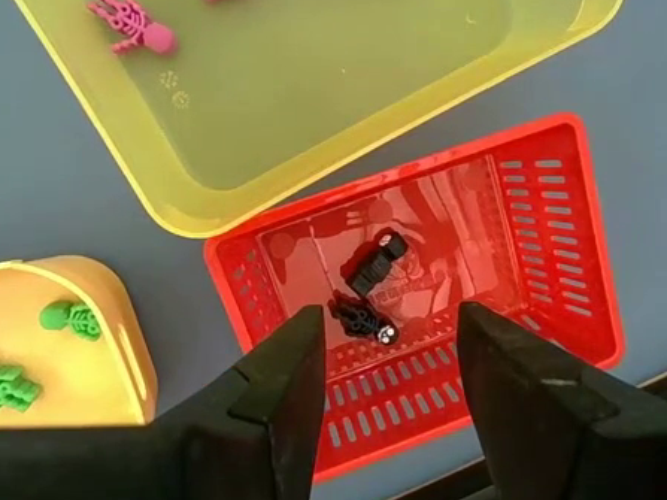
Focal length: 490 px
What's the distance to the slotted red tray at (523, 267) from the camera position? 24.9 cm
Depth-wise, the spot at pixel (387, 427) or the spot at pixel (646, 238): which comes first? the spot at pixel (387, 427)
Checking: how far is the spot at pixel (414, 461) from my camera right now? 27.0 cm
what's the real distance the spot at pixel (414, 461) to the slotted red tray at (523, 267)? 12.3 cm
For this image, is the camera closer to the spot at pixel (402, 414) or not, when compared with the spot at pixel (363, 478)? yep
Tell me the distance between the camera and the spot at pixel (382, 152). 23.5 cm
